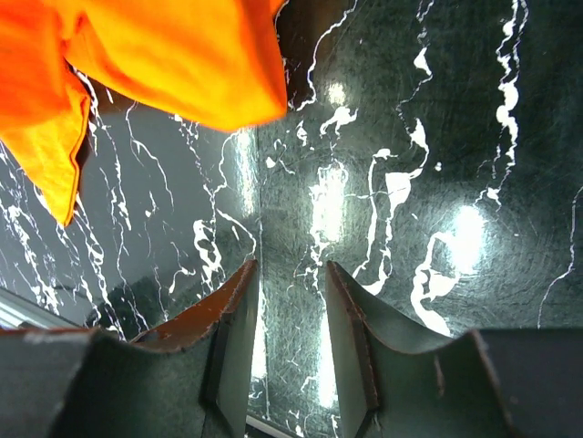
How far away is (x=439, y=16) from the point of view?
15.4 cm

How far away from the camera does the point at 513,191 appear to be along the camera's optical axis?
0.17 meters

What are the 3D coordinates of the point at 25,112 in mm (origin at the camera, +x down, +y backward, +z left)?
(-86, -275, 210)

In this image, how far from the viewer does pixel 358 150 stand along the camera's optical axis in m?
0.19

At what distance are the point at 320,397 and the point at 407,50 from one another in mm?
259

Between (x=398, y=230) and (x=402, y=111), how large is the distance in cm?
6.5

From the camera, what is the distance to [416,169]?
0.18 metres

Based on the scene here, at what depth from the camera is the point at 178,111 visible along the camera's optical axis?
0.22 metres

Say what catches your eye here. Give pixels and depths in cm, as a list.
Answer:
- orange shirt [164, 55]: 18.5 cm

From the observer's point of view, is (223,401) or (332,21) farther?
(332,21)

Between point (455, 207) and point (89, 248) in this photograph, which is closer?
point (455, 207)

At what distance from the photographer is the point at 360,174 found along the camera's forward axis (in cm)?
20.0

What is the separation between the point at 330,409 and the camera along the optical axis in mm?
292

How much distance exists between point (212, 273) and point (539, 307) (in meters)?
0.22

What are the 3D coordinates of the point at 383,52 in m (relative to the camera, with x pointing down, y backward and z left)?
(-0.081, -0.170, -0.042)

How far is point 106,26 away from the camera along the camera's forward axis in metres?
0.19

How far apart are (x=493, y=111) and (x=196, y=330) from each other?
15.5cm
